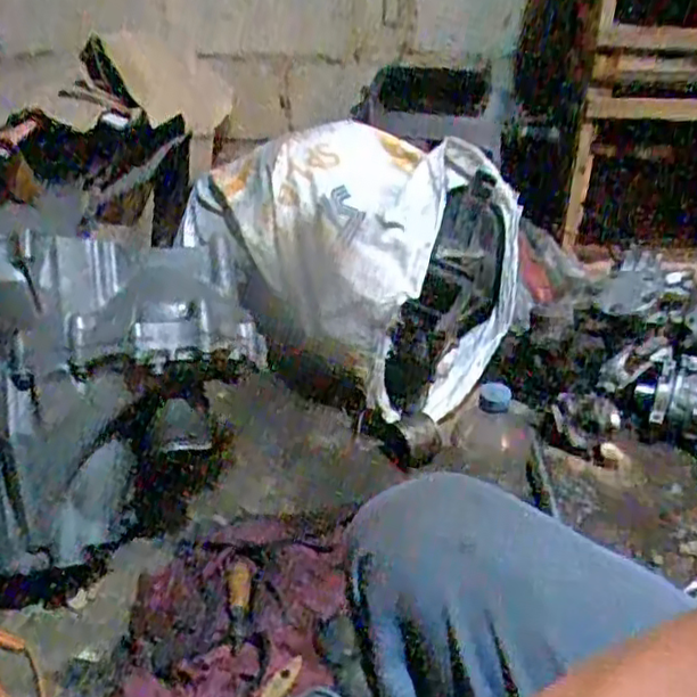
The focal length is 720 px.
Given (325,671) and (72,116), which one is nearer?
(325,671)

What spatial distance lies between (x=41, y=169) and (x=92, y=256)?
0.471 metres

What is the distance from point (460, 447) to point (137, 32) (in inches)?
38.61

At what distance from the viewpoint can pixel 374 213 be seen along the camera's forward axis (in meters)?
1.146

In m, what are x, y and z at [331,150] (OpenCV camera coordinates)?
(-0.026, -0.316, 1.154)

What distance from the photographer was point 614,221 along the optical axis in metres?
1.411

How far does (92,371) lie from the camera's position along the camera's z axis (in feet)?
2.683

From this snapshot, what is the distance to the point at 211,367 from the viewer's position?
2.736 feet

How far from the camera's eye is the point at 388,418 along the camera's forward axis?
1090 mm

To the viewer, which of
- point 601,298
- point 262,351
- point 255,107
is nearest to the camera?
point 262,351

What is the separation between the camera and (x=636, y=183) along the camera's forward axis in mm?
1344

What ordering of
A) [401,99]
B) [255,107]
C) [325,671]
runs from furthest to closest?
1. [255,107]
2. [401,99]
3. [325,671]

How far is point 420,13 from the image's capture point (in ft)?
4.187

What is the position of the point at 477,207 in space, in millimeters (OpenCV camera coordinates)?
(203, -221, 1131)

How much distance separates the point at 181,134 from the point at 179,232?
0.602 ft

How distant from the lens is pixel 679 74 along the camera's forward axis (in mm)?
1113

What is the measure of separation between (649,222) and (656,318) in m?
0.413

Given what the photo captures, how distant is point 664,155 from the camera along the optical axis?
124.3 centimetres

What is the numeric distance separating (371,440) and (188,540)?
1.033 ft

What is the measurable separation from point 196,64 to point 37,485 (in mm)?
870

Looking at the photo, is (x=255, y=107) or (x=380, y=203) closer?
(x=380, y=203)

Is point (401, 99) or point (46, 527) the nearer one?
point (46, 527)

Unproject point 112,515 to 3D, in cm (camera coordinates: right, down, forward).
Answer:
(-29.0, 20.5, 88.5)
